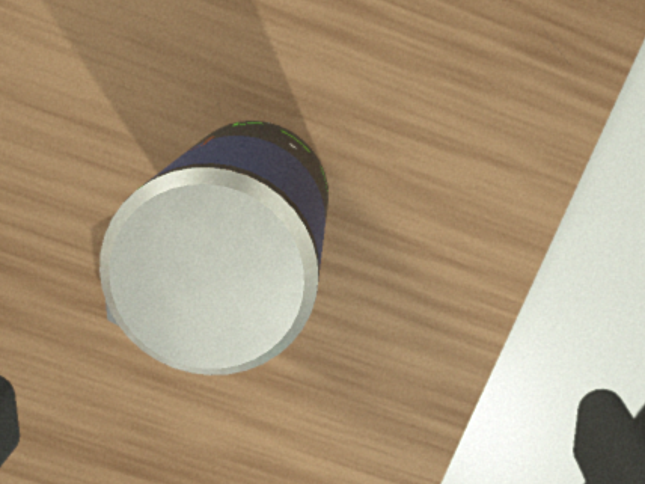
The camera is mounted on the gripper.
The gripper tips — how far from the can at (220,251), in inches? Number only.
4.1
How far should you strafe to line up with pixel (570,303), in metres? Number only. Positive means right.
+0.109
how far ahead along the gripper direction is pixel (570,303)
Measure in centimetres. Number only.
22.6
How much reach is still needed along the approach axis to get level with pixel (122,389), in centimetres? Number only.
21.8
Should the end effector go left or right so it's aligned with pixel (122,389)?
left
